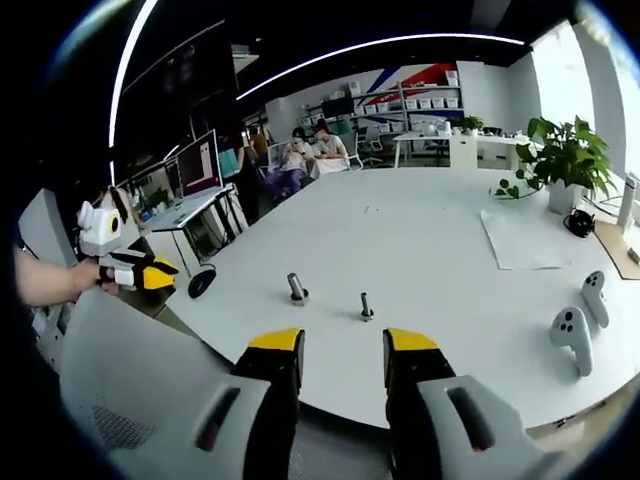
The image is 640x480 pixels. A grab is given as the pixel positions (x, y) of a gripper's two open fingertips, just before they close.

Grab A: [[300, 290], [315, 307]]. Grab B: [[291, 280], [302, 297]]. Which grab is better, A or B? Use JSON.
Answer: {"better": "B", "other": "finger_hits_object"}

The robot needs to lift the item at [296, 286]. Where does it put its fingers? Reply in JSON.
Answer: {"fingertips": [[283, 295], [310, 282]]}

